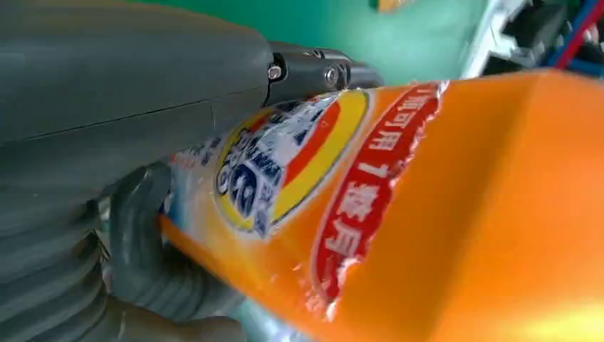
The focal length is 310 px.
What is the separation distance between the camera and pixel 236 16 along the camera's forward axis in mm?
286

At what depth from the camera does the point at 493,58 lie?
0.84m
